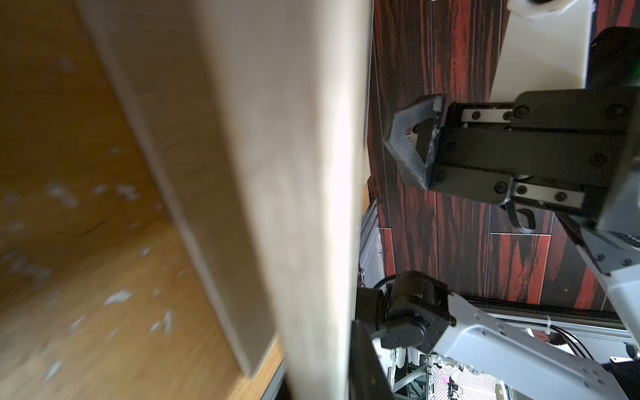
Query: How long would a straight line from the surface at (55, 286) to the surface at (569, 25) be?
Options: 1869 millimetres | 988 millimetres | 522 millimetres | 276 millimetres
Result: 276 millimetres
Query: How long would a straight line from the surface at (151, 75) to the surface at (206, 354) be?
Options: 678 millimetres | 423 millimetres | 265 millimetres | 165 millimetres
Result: 165 millimetres
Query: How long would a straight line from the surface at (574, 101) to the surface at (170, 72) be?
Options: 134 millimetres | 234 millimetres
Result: 234 millimetres
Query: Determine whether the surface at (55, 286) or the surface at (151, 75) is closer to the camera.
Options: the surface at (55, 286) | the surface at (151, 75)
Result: the surface at (55, 286)
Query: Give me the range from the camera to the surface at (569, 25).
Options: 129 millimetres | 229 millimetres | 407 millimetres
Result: 129 millimetres
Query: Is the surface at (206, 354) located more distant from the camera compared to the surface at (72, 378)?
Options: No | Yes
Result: Yes
